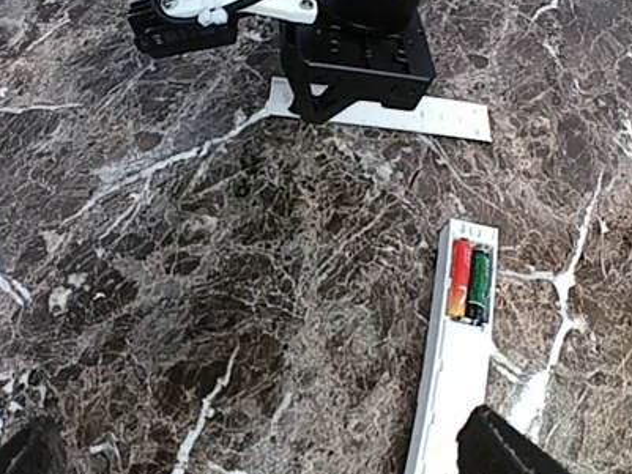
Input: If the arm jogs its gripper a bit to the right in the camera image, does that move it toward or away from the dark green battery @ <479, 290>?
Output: toward
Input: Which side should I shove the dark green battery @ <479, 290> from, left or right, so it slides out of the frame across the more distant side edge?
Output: right
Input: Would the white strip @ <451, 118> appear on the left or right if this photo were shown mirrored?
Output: left
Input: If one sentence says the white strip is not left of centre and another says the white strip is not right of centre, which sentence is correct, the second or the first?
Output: the first
